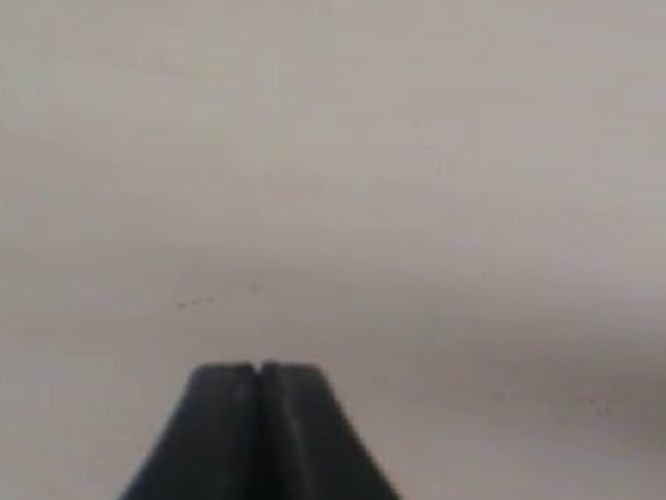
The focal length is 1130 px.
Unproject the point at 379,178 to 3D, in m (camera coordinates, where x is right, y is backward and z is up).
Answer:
(0.018, -0.456, 0.029)

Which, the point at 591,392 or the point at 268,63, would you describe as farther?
the point at 268,63

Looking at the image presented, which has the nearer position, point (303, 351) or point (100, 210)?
point (303, 351)

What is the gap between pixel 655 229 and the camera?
1.511ft

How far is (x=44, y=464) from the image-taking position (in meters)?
0.327

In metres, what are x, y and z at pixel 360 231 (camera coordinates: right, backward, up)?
(0.010, -0.429, 0.007)

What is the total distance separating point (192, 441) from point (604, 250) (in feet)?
1.201

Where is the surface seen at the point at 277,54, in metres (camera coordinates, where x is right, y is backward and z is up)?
(-0.025, -0.517, 0.090)

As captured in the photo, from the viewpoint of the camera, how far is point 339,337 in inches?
15.18

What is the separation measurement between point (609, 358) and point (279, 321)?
113 millimetres

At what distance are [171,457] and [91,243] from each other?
314 millimetres

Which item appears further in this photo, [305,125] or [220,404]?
[305,125]

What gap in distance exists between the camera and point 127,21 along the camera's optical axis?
517 mm

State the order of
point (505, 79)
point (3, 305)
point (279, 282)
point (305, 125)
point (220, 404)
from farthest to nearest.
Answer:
point (505, 79) > point (305, 125) > point (279, 282) > point (3, 305) > point (220, 404)

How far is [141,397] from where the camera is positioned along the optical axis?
1.153ft

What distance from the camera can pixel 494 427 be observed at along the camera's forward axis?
1.205 ft

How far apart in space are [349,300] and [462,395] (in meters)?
0.052

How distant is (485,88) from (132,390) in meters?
0.245

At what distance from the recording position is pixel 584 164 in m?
0.488

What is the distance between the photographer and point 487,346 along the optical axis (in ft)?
1.292

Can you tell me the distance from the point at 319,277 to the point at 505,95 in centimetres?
16.2

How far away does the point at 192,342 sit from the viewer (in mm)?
372

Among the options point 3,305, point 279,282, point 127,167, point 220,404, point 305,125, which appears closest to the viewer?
point 220,404
